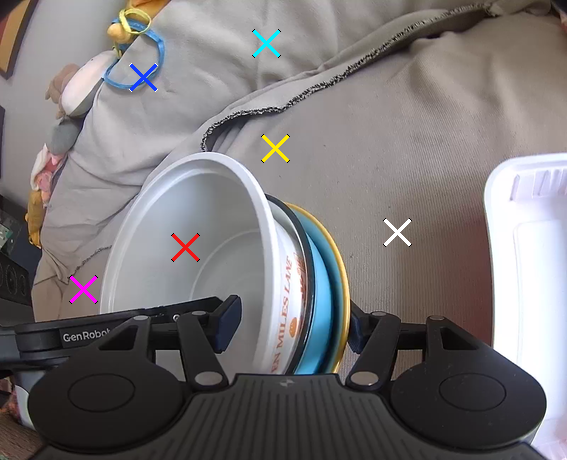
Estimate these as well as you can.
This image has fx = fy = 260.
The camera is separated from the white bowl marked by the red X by 15.1 cm.
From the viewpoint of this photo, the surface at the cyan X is 34.0 cm away.
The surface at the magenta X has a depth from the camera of 67.7 cm.
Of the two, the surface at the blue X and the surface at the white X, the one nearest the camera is the surface at the white X.
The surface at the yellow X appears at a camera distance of 31.6 cm.
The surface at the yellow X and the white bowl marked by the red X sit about 20.7 cm from each other.
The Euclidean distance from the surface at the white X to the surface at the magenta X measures 92.4 cm.
